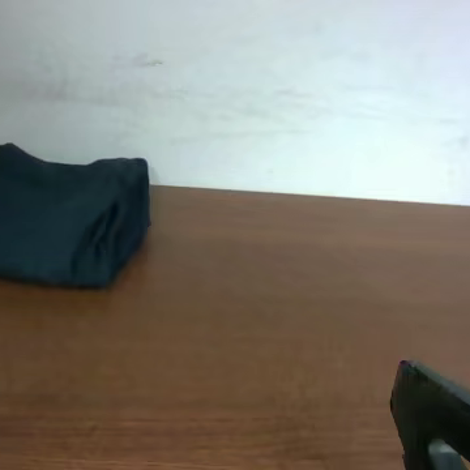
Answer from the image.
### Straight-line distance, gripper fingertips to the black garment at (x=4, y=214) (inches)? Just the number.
15

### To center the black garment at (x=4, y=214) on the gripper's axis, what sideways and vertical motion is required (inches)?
left: 7, then down: 4

